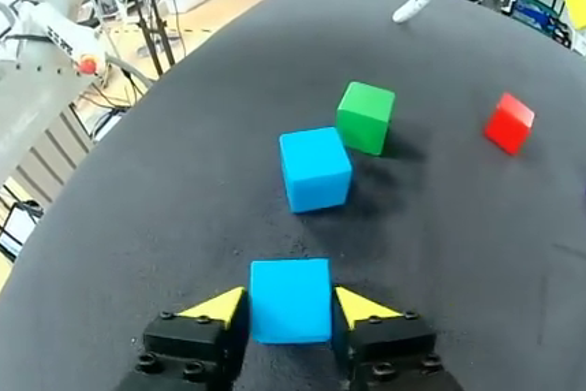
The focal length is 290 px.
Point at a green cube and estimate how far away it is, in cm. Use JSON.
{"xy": [365, 108], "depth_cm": 15.8}
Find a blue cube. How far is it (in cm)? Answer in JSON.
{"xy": [316, 166], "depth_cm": 13.4}
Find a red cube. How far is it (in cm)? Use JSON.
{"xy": [507, 129], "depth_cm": 16.7}
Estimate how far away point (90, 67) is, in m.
0.32
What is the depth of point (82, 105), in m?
1.47
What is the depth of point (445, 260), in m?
0.14
